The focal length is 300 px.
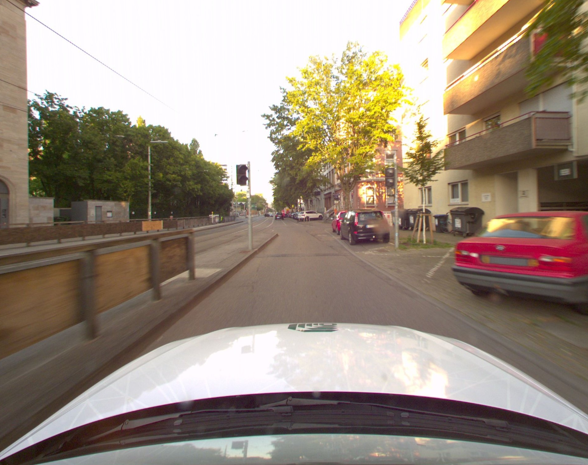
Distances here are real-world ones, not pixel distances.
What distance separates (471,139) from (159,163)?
1632 inches

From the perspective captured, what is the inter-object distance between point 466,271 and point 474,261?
0.62ft

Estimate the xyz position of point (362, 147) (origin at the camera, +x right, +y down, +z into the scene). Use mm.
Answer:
(5713, -6970, 24011)

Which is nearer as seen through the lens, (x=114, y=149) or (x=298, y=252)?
(x=298, y=252)

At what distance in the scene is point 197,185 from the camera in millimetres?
49088

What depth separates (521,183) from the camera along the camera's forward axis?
11560 millimetres

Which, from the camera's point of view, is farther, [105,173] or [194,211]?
[194,211]

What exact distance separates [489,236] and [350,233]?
8977 mm

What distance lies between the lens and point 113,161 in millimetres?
36252

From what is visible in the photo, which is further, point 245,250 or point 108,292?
point 245,250

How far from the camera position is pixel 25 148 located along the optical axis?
86.9 ft

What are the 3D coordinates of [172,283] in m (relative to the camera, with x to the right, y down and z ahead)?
(-2.37, 0.96, 6.10)

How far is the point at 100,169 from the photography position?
1421 inches

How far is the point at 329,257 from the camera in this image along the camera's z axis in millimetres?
10127

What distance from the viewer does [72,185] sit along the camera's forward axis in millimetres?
39778

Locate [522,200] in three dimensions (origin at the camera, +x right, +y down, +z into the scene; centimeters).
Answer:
(927, -128, 1160)

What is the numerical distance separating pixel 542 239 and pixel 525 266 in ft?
1.41

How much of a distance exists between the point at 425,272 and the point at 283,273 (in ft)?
11.1

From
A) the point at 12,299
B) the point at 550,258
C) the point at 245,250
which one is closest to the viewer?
the point at 12,299

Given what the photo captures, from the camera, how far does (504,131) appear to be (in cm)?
1049

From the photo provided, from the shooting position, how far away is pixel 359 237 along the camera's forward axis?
12.7m

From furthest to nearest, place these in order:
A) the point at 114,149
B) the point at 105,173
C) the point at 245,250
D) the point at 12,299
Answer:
the point at 114,149 → the point at 105,173 → the point at 245,250 → the point at 12,299

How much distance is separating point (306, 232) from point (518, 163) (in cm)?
1322
